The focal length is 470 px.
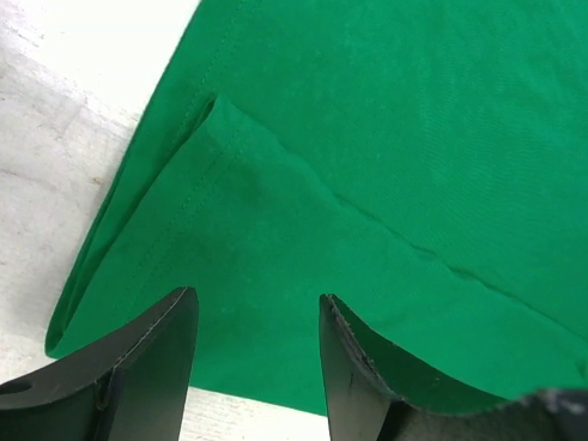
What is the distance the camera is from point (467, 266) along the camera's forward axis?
0.935 feet

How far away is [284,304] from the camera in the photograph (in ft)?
0.76

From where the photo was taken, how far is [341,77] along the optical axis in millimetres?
218

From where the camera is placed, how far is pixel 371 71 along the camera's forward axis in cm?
22.4

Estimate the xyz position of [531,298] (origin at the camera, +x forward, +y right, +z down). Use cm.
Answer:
(32.2, 16.0, 5.3)

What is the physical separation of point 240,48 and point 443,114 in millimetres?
115

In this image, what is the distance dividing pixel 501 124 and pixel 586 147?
0.269 ft

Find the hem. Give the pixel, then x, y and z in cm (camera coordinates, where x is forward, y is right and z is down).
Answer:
[192,195], at (19.4, -4.2, -1.0)

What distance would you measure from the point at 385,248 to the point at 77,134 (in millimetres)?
156

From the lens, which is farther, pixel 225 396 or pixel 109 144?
pixel 225 396

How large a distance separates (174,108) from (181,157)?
0.76 inches

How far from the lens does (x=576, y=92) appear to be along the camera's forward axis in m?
0.29

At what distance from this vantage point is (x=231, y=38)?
19.1 centimetres

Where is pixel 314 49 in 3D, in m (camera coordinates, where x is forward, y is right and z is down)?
(0.209, 0.009, -0.074)

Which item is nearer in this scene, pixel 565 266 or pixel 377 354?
pixel 377 354

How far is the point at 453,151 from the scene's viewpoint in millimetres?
258

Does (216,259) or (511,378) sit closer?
(216,259)

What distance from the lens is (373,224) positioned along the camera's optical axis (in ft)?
0.79
